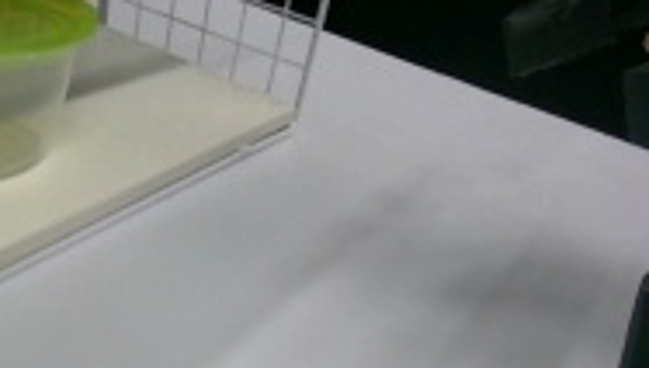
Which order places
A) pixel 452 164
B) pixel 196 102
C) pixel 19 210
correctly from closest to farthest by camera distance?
pixel 19 210 → pixel 196 102 → pixel 452 164

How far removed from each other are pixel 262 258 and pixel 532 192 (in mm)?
203

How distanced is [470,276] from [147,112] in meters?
0.181

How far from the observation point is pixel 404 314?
0.318 meters

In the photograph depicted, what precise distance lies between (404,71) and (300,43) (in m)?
0.082

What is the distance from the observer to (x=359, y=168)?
43.4 cm

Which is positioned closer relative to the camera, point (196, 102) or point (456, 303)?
point (456, 303)

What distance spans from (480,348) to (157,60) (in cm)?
26.1

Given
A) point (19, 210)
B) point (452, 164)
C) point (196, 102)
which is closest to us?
point (19, 210)

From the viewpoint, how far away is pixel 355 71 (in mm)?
583

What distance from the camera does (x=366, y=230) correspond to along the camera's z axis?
0.373 m

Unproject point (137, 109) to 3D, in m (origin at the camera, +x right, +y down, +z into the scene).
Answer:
(-0.099, -0.040, 0.394)

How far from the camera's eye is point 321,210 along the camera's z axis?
380 mm

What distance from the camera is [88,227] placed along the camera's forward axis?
30.5 centimetres

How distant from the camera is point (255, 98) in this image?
0.447 meters

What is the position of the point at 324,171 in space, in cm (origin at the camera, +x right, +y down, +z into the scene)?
(-0.2, -0.6, 41.8)

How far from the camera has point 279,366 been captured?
0.268 m

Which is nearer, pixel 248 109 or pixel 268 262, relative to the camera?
pixel 268 262

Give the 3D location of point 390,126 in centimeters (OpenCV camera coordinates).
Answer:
(3.9, -3.5, 49.8)

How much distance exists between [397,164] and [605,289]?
0.421 feet

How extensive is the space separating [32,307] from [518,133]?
0.379 metres

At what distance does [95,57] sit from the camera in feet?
1.452

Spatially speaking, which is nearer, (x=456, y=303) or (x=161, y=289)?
(x=161, y=289)
